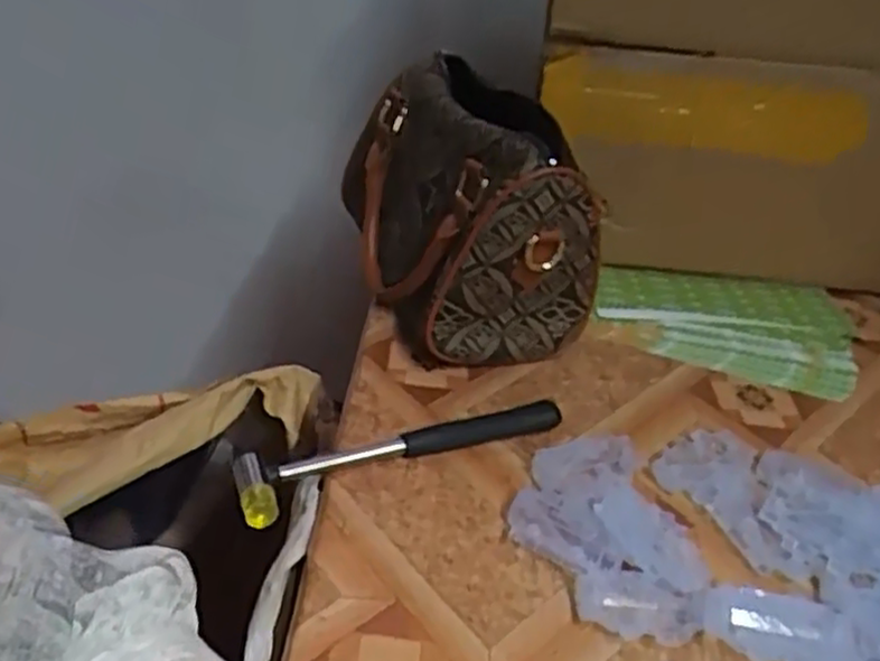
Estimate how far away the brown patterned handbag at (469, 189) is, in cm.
63.6
